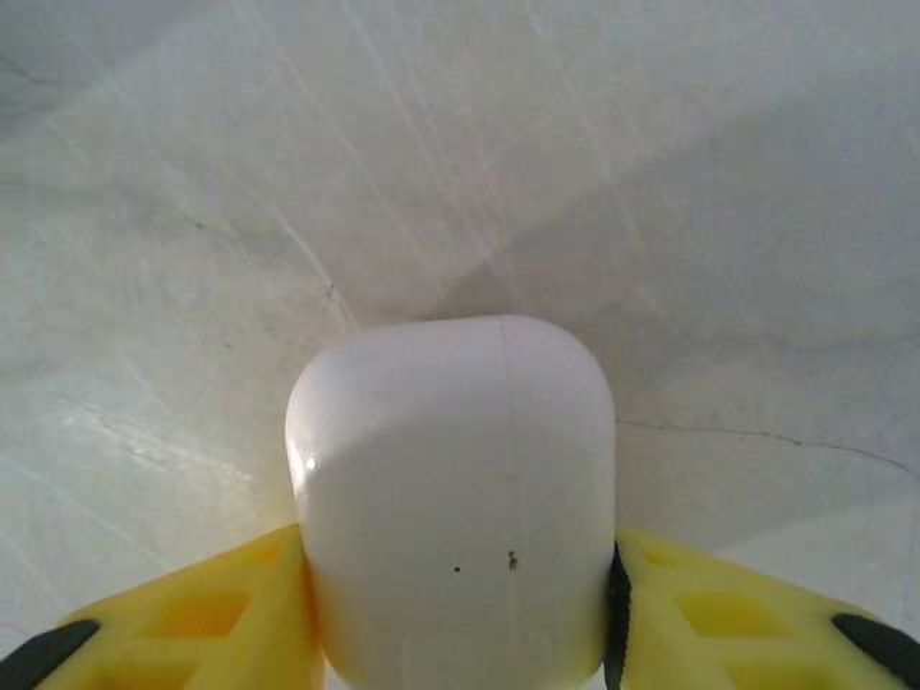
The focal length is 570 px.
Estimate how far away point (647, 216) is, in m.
0.083
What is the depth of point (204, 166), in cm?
8.1
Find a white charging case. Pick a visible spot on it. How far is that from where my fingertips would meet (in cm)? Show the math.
Where the fingertips would meet: pixel (462, 560), depth ≈ 9.3 cm
White charging case: pixel (452, 442), depth ≈ 7.1 cm
Forward = object depth − fingertip depth = 7.1 − 9.3 = -2.2 cm
Right of the fingertips ≈ -0.2 cm
Down from the fingertips ≈ -2.3 cm
Straight-line distance = √(forward² + right² + down²) = √((-2.2)² + (-0.2)² + (-2.3)²) = 3.2 cm
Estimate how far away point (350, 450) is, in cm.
7.1
